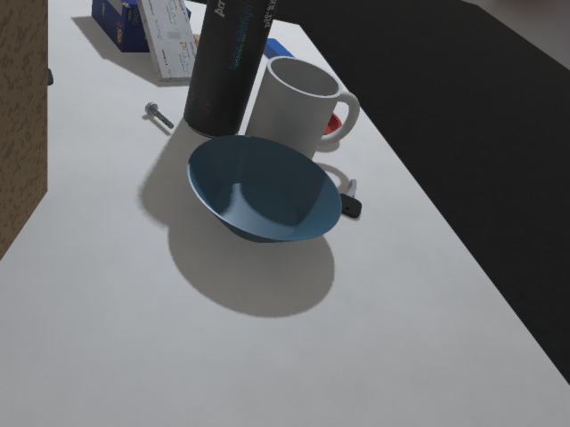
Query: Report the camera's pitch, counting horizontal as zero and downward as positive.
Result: 38°.
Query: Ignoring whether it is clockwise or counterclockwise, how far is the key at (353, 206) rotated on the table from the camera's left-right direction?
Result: 74°.
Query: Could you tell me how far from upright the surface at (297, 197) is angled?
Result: 42°.
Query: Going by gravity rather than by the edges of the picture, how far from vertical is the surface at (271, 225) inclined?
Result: 90°.
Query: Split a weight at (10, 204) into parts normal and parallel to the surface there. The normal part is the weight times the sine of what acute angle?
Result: 0°.
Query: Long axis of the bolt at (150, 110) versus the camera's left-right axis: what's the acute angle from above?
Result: 42°.
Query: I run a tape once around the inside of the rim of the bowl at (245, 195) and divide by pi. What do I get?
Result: 11.4 cm.
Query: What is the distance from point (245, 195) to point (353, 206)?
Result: 9.9 cm.
